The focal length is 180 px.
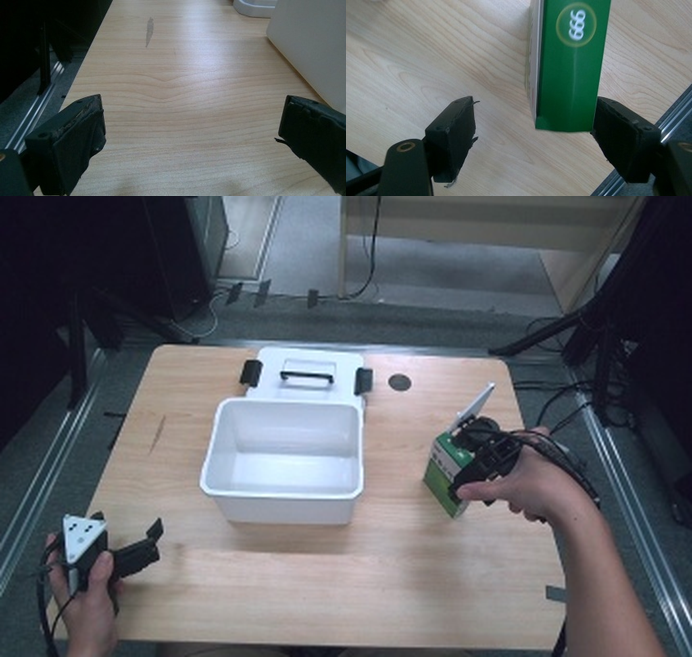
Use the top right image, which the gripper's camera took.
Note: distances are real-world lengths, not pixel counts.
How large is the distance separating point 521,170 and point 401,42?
0.219 m

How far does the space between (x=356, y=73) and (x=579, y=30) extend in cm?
25.8

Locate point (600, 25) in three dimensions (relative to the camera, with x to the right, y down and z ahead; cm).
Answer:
(3.1, -2.8, 6.7)

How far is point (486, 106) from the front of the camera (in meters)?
0.223

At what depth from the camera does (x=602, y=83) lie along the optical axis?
0.729 ft

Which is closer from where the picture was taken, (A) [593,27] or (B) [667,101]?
(A) [593,27]

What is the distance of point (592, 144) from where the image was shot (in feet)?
0.789

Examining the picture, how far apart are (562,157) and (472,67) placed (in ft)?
0.549

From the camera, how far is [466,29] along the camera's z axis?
0.203 metres

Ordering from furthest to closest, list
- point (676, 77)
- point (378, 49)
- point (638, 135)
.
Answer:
point (676, 77) > point (378, 49) > point (638, 135)

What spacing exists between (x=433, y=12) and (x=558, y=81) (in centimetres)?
18.9

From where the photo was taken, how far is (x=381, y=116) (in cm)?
22.1

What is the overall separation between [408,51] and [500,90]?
4.57 inches

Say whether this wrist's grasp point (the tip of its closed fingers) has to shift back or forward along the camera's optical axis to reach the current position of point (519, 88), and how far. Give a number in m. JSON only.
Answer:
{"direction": "forward", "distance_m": 0.108}

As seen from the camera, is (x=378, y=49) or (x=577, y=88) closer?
(x=577, y=88)

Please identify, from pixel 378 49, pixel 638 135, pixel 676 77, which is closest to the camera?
pixel 638 135

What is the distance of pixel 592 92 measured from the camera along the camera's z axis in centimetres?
7.5

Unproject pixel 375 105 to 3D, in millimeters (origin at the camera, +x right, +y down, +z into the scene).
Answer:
(-177, 10, 218)

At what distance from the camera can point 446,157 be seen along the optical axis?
0.070 meters

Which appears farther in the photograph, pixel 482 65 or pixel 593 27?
pixel 482 65

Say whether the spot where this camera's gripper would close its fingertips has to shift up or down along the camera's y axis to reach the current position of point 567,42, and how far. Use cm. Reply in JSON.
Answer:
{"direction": "up", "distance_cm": 2.8}

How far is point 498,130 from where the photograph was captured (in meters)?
0.231

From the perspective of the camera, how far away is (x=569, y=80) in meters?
0.073

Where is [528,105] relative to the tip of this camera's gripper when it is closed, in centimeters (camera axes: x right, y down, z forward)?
(0.3, 0.4, 11.2)

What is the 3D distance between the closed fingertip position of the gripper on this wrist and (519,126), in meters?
0.122

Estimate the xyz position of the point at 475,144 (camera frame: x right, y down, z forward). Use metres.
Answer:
(-0.057, 0.062, 0.234)

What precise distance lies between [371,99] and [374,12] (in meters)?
0.101
